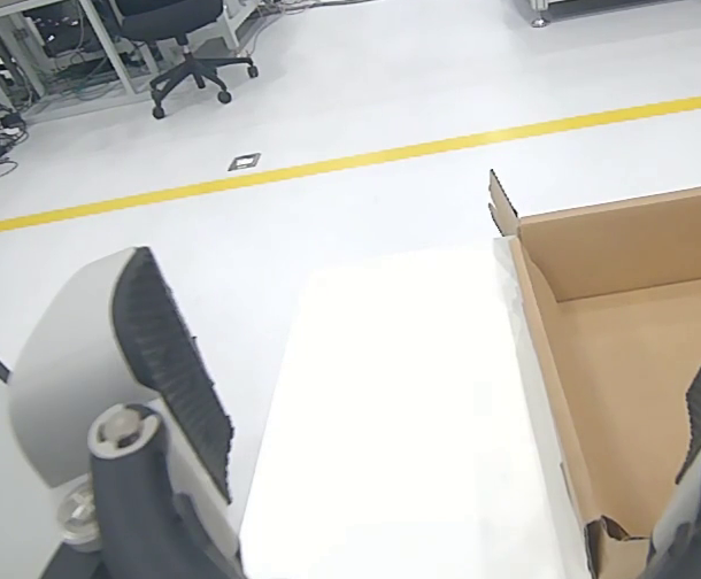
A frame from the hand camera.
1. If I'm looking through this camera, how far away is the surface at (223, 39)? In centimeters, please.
344.3cm
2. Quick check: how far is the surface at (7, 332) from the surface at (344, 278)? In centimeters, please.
178.9cm
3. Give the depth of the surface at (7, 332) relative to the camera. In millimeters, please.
1913mm
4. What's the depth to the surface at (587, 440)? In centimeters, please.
31.4cm
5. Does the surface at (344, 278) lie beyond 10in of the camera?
yes
